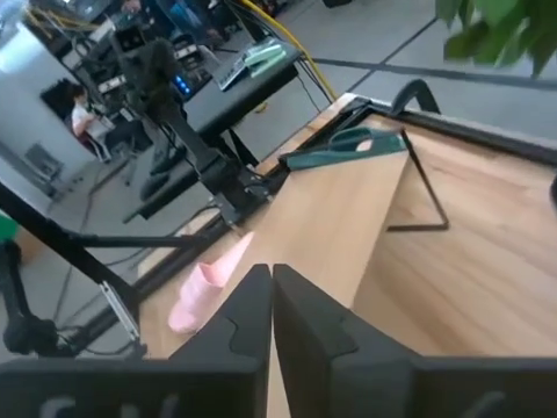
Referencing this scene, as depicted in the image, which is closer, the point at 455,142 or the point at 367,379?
the point at 367,379

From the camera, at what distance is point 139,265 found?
0.96m

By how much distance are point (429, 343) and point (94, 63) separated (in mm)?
623

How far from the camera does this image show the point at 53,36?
16.964 ft

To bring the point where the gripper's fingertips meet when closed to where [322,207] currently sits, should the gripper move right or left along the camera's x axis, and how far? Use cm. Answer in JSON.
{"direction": "right", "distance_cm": 5.7}

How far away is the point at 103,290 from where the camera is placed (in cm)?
85.2

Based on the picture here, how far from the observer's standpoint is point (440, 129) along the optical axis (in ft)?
2.38

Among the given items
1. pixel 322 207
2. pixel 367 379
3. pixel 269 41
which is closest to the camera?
pixel 367 379

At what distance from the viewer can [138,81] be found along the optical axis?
57.0 cm

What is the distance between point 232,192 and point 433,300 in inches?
20.53

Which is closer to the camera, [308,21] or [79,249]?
[79,249]

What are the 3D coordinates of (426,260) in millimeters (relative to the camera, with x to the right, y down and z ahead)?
(203, 72, 543)

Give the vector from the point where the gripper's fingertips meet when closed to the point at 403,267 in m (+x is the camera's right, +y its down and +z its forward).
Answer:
(0.177, 0.064, 0.447)

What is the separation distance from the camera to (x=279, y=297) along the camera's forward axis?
87 millimetres

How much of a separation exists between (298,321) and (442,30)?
358.3 centimetres

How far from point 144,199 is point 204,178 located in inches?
19.07

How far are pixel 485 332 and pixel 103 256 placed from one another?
31.77 inches

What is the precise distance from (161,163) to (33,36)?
219.56 inches

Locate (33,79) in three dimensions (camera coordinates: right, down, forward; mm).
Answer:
(-3723, -1969, 5340)

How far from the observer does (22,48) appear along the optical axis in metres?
5.18

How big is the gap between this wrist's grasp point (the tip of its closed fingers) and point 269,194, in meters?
0.79

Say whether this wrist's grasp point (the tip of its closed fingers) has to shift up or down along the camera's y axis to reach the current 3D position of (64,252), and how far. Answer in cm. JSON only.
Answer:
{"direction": "down", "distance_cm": 7.7}

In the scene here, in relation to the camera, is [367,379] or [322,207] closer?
[367,379]

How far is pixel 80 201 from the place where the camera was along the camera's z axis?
539.0cm

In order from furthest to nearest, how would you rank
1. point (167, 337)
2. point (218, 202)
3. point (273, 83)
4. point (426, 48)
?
point (426, 48) → point (273, 83) → point (218, 202) → point (167, 337)

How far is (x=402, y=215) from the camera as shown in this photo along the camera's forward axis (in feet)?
2.07

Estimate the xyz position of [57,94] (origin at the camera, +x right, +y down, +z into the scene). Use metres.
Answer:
(-3.411, -1.768, 5.477)
